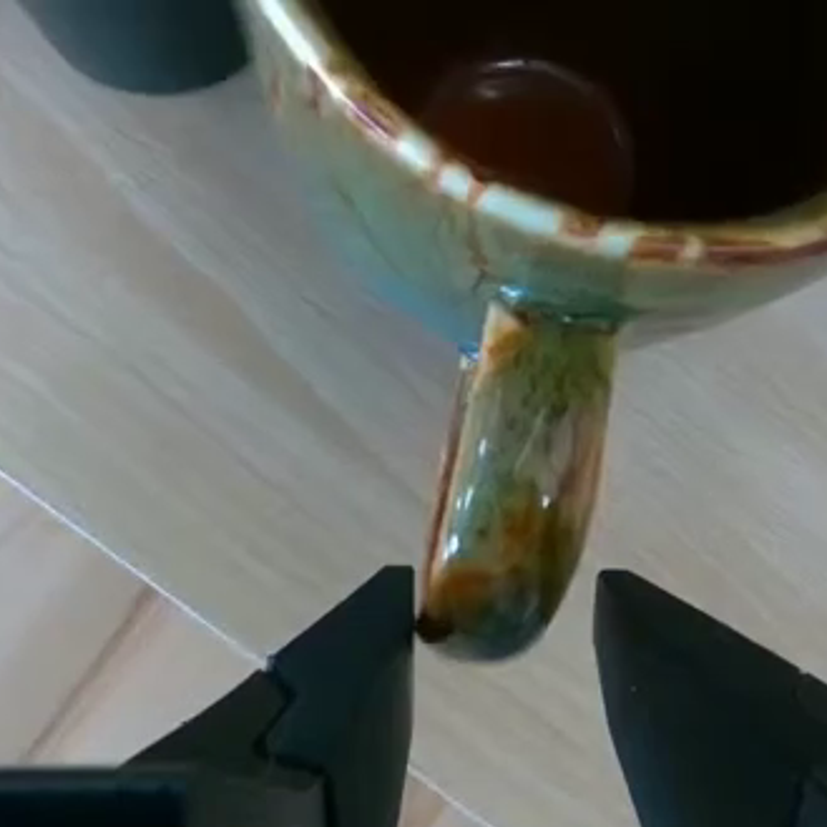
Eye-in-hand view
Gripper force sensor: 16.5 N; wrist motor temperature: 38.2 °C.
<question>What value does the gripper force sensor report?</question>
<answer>The gripper force sensor reports 16.5 N.</answer>
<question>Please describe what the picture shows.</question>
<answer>The picture shows a glazed ceramic mug containing a dark liquid on a pale wood-grained surface, with its handle pointing towards the space between two dark gripper fingers.</answer>
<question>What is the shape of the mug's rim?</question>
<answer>The rim of the mug is rounded, appearing as a curved arc in the picture.</answer>
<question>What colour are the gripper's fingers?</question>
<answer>Black or very dark grey.</answer>
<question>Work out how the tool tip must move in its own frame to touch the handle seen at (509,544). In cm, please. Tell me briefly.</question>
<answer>Move 0.2 centimeters left, 1.5 centimeters up and 1.4 centimeters back.</answer>
